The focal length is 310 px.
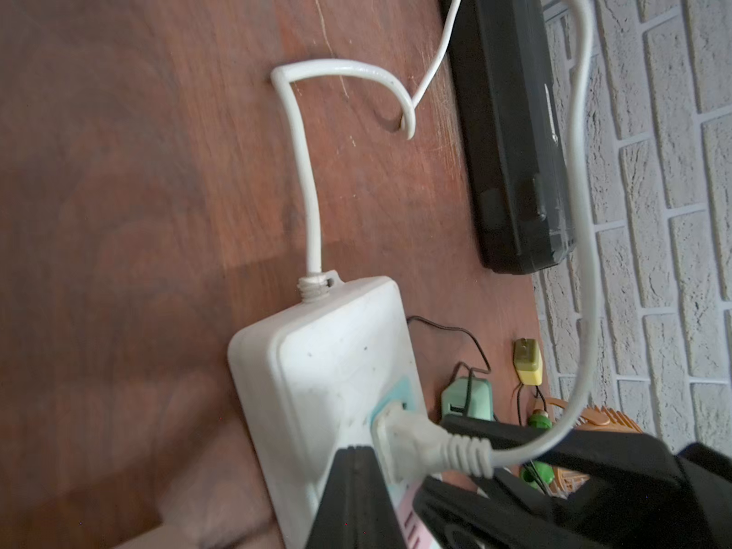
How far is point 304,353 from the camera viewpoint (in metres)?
0.096

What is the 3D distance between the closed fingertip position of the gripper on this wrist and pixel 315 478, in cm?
1.6

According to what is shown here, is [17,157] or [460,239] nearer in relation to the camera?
[17,157]

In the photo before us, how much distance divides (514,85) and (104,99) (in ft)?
1.125

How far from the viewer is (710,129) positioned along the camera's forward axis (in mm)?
480

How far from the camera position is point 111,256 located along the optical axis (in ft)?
0.268

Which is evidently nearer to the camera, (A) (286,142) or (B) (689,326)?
(A) (286,142)

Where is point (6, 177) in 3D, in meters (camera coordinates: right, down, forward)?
(-0.081, -0.021, 0.067)

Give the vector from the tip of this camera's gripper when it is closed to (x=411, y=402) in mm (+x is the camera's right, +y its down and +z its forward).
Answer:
(23, 3, 46)

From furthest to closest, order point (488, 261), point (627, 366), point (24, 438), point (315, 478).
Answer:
1. point (627, 366)
2. point (488, 261)
3. point (315, 478)
4. point (24, 438)

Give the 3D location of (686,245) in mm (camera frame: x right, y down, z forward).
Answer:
(522, -44, 515)

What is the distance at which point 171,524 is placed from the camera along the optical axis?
8.6 centimetres

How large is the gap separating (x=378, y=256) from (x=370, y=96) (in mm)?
96

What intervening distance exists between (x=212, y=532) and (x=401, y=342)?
92 millimetres

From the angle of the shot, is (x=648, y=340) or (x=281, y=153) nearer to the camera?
(x=281, y=153)

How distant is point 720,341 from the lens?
1.677 feet

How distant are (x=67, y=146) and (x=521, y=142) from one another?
0.346 meters

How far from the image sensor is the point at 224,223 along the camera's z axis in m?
0.109

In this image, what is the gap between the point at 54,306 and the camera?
0.071m

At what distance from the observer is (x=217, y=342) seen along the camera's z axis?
0.102 m

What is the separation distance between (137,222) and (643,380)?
78.7cm

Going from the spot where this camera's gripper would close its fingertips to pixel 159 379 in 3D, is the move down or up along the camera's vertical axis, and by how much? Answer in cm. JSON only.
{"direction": "up", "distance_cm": 2.3}

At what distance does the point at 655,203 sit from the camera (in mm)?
527

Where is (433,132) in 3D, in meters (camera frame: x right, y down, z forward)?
(0.059, -0.117, 0.275)

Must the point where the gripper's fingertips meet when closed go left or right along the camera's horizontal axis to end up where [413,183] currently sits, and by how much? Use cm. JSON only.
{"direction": "right", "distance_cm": 3.8}

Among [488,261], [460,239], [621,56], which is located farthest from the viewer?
[621,56]

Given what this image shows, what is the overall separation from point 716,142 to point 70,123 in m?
0.741
